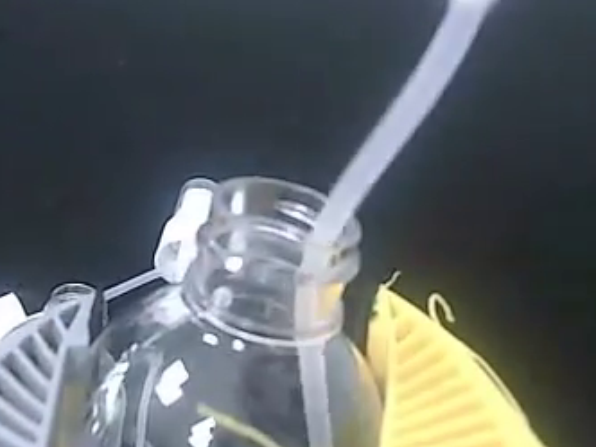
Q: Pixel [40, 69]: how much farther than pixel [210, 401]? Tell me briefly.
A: Something like 13.1 inches.
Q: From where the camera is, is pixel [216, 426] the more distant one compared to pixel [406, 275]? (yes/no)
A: No.
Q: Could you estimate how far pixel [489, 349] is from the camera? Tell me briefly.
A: Roughly 13.2 inches from the viewpoint.
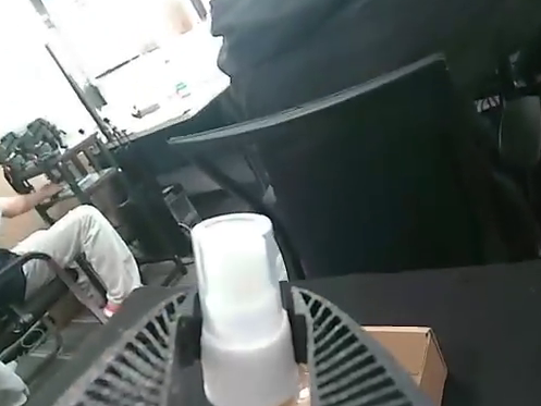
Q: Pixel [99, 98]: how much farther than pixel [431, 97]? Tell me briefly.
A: Something like 71.3 inches.
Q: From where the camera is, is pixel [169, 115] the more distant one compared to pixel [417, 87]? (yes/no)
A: Yes.
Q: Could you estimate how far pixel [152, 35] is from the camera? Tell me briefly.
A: Roughly 91.9 inches from the viewpoint.
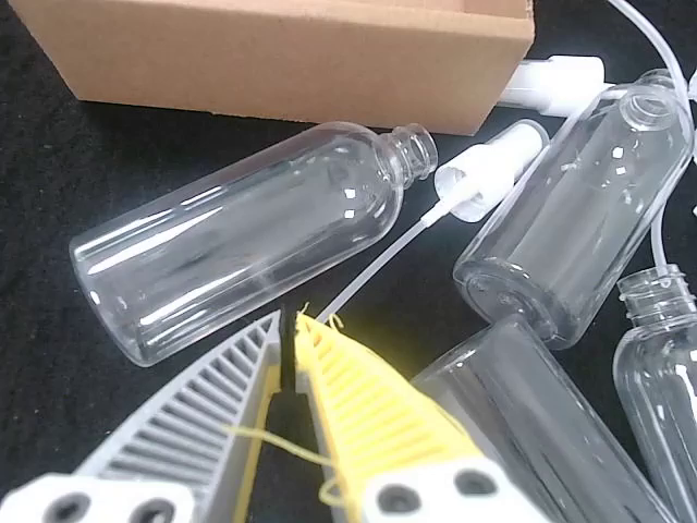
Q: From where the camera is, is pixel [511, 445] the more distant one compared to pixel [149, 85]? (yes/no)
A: No.
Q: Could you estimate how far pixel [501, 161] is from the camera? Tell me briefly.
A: Roughly 7.0 inches from the viewpoint.
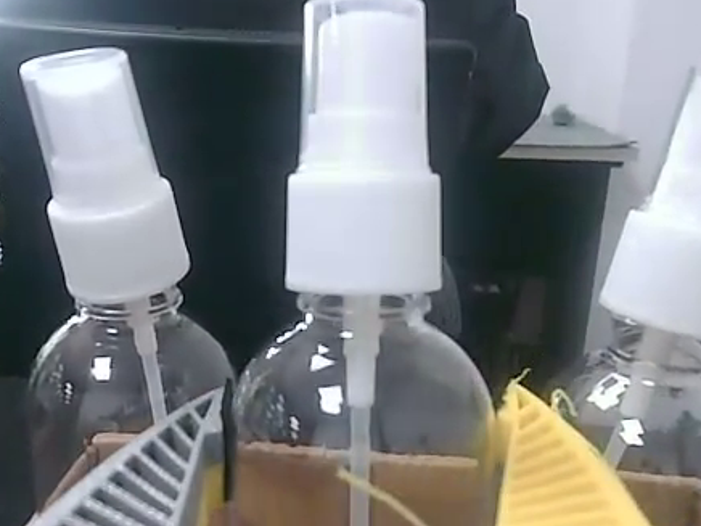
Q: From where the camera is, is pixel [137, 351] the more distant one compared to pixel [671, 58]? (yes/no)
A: No.
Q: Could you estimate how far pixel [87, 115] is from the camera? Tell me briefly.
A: Roughly 4.8 inches from the viewpoint.
